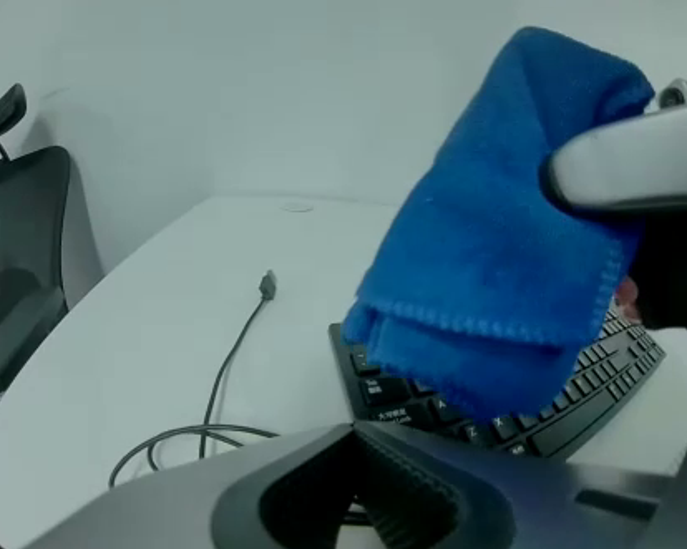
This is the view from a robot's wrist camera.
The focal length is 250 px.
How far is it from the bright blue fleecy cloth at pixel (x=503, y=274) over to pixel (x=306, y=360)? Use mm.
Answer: Around 134 millimetres, point to point.
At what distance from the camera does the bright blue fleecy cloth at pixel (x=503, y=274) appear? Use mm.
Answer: The depth is 83 millimetres.
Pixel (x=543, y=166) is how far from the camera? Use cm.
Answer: It's 8.2 centimetres away.
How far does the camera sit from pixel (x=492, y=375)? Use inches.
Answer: Close to 3.2 inches.
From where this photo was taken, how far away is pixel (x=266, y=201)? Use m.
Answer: Roughly 0.506 metres.
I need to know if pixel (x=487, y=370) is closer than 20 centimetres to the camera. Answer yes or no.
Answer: Yes.
